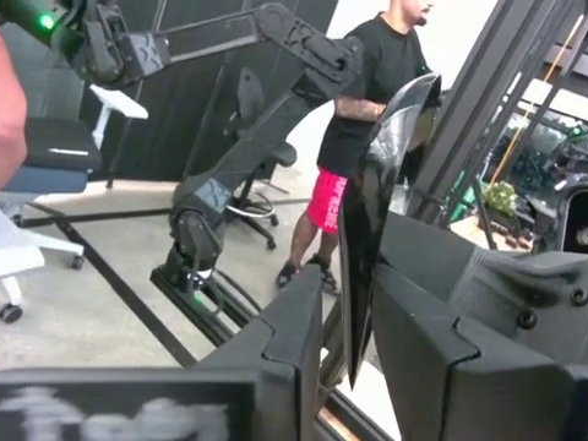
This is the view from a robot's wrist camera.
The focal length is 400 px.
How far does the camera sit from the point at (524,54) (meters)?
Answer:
Close to 0.315 meters.
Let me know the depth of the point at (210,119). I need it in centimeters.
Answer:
Roughly 277.8 centimeters.
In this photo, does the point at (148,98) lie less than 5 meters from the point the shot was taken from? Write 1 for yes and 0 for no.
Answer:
1
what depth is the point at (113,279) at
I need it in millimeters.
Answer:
Maybe 1814 millimeters.
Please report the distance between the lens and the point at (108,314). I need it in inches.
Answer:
Close to 63.6 inches.
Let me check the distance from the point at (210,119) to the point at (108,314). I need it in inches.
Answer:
Just about 62.4 inches.
